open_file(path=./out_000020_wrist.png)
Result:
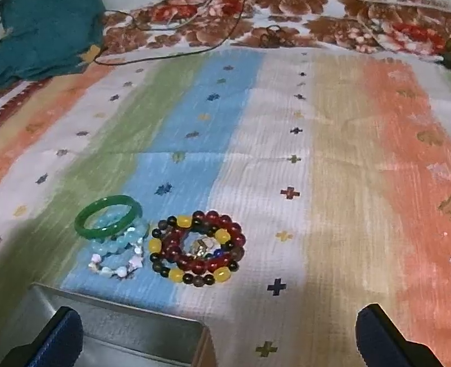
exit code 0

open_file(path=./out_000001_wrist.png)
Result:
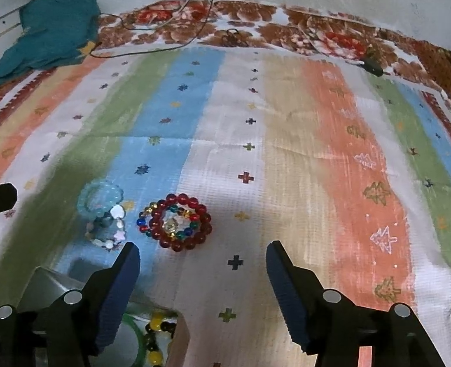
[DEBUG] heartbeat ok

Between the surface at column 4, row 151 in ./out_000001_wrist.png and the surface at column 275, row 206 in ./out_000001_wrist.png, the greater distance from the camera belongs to the surface at column 4, row 151 in ./out_000001_wrist.png.
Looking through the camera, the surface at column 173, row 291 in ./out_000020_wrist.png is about 11.3 inches away.
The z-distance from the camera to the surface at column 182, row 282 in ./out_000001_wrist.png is 9.5 inches.
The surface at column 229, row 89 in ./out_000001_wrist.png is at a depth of 18.8 inches.
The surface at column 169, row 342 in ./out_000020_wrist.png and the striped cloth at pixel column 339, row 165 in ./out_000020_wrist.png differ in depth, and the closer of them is the surface at column 169, row 342 in ./out_000020_wrist.png.
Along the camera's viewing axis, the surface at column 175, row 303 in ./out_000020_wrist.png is 10.9 inches out.
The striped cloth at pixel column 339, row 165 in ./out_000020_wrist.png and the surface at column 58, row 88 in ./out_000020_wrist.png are 25.3 inches apart.
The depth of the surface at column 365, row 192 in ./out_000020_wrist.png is 13.7 inches.
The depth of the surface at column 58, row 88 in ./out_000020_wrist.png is 28.0 inches.
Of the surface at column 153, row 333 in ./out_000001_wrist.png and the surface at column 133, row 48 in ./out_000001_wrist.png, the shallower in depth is the surface at column 153, row 333 in ./out_000001_wrist.png.
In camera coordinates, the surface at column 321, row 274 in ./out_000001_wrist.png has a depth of 9.7 inches.
